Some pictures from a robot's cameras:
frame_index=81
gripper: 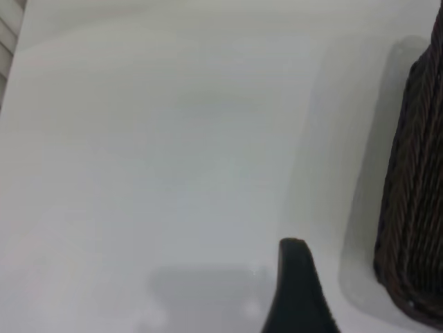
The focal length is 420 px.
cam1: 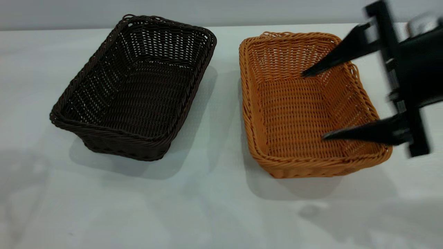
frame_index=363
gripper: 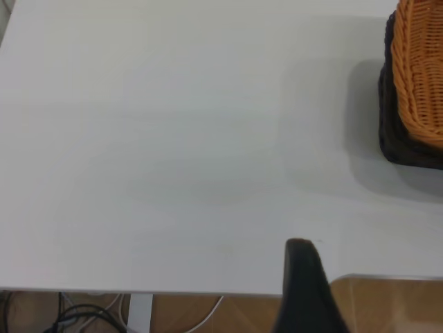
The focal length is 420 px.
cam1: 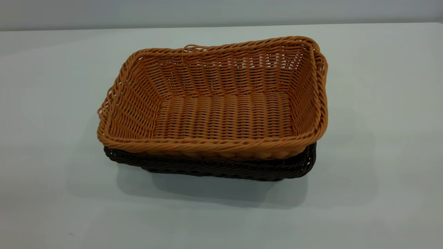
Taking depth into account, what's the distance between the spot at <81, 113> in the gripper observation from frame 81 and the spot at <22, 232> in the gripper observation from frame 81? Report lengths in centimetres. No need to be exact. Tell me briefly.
About 14 centimeters apart.

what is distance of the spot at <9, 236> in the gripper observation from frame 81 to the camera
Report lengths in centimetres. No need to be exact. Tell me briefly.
About 43 centimeters from the camera.

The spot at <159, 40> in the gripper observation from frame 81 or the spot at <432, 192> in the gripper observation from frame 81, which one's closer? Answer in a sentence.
The spot at <432, 192> in the gripper observation from frame 81 is nearer.

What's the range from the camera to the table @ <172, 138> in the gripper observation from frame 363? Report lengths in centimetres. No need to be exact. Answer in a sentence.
I'd estimate 53 centimeters.

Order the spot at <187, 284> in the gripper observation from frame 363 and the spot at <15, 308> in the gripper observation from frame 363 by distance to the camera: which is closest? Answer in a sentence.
The spot at <187, 284> in the gripper observation from frame 363 sits closer.

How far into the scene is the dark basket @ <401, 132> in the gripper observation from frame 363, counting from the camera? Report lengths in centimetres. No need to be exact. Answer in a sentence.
I'd say 45 centimeters.

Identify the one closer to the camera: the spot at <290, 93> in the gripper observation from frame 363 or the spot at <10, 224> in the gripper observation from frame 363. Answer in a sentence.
Pretty sure it's the spot at <10, 224> in the gripper observation from frame 363.

